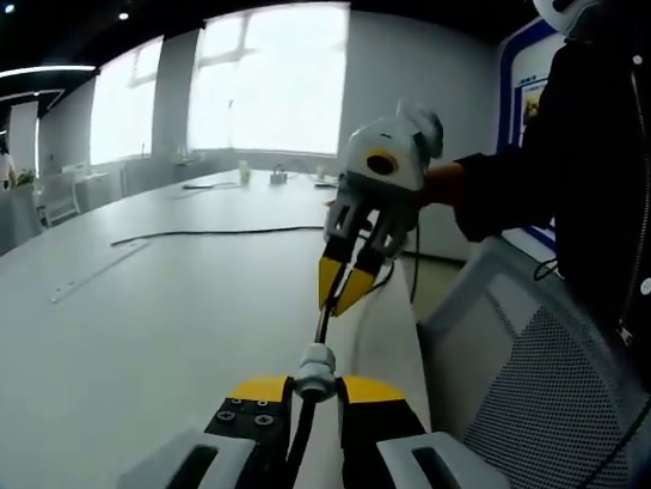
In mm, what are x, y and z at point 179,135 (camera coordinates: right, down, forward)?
(-1737, -1359, 2494)

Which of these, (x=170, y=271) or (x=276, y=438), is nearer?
(x=276, y=438)

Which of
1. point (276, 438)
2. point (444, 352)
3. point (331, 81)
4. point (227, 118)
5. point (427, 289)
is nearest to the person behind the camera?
point (276, 438)

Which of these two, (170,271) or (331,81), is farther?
(331,81)

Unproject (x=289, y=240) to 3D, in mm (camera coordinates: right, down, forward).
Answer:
(-84, -9, 593)

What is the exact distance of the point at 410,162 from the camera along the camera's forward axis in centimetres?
19.2

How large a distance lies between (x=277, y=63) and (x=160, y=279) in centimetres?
262.1

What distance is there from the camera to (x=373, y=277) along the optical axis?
0.22m

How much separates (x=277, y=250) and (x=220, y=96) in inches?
105.51

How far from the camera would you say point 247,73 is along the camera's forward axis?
218.2 cm

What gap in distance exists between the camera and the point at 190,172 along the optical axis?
2.63 meters

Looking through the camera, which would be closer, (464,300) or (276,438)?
(276,438)

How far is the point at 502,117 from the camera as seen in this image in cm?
174.1

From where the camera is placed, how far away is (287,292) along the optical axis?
0.39m

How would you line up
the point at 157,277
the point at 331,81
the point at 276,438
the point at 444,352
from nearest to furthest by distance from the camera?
1. the point at 276,438
2. the point at 444,352
3. the point at 157,277
4. the point at 331,81

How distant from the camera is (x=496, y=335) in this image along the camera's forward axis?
220mm

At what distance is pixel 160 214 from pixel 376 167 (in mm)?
783

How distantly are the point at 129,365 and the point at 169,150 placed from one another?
3227mm

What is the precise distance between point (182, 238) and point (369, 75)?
7.515ft

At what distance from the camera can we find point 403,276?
47.8 cm

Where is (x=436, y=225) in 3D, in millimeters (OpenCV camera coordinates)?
(1117, -205, 2369)

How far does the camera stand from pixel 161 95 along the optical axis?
2.31 metres

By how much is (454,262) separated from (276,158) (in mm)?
2175
